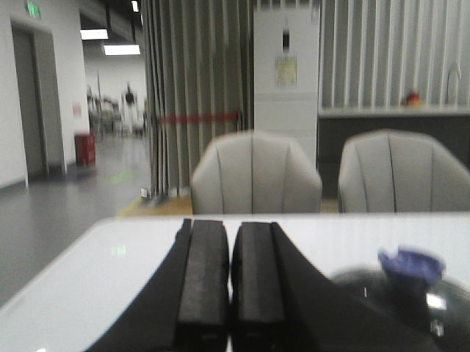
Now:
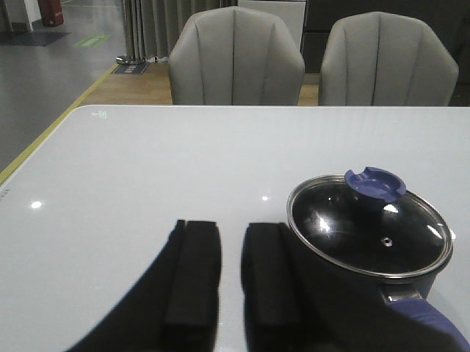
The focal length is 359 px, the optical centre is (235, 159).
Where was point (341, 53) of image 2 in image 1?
[356, 170]
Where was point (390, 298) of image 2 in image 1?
out of view
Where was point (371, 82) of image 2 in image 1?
[391, 198]
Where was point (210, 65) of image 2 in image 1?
[230, 186]
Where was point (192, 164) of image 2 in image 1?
hidden
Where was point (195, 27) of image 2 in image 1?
[216, 150]
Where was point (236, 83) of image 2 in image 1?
[256, 202]
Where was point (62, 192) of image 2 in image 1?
[76, 301]
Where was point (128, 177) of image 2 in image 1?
hidden
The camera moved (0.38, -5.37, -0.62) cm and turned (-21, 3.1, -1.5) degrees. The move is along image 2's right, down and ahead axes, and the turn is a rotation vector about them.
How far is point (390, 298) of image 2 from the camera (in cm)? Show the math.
In image 1: out of view, so can't triangulate
Depth ≈ 32.4 cm
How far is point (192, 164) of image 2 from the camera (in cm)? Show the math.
In image 1: hidden, so can't triangulate
Depth ≈ 66.8 cm
